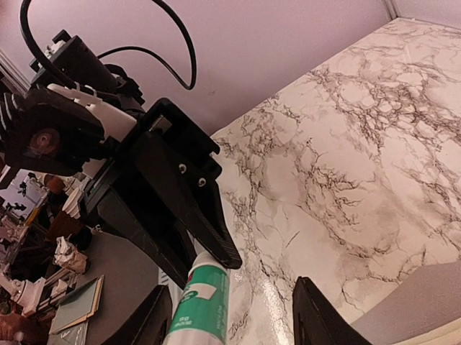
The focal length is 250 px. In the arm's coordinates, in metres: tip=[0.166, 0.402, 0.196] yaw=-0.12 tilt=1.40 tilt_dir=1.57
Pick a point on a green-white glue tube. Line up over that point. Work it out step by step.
Green-white glue tube: pixel (199, 323)
Spot straight below the gripper: (227, 296)
Error right in the picture ≈ 0.006 m, ignoring height (the point only appears left of the landing spot because of the viewpoint)
Error up in the picture ≈ -0.020 m
Picture right, in the arm's axes = (cos(yaw), sin(yaw)) = (cos(-0.12), sin(-0.12)) = (0.993, -0.120)
Picture up, in the arm's axes = (-sin(yaw), cos(yaw)) = (0.120, 0.993)
Move = error right × picture right + error up × picture up = 0.006 × (0.993, -0.120) + (-0.020) × (0.120, 0.993) = (0.004, -0.021) m
Target = tip + move = (0.166, 0.402) + (0.004, -0.021) = (0.170, 0.381) m
Distance to move = √(0.004² + (-0.021)²) = 0.021 m
Already lined up (within 0.02 m)? 0.021 ≥ 0.02, so no
